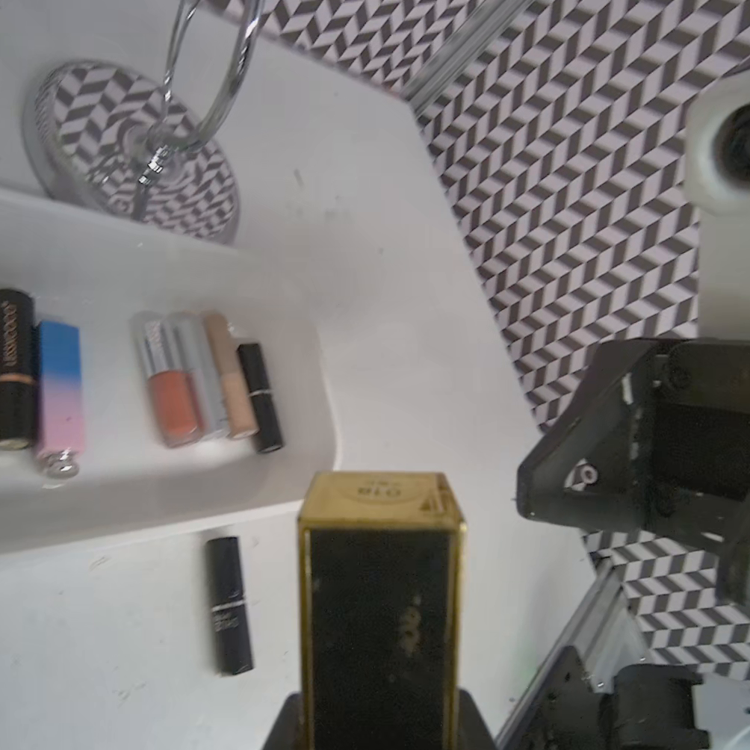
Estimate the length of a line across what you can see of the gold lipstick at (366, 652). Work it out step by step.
True size ≈ 2.4 cm
Endpoints: (301, 652), (458, 653)
Size in pixels = sqrt((458 - 301)^2 + (653 - 652)^2) = 157 px
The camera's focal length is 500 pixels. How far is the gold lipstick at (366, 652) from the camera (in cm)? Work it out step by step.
Distance from the camera = focal length * true size / size in pixels = 500 * 2.4 / 157 = 7.6 cm
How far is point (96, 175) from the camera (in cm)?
33.9
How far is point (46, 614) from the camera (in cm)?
25.9
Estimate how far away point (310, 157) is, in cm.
55.5
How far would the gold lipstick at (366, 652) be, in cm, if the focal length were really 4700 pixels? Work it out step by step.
Distance from the camera = focal length * true size / size in pixels = 4700 * 2.4 / 157 = 71.8 cm
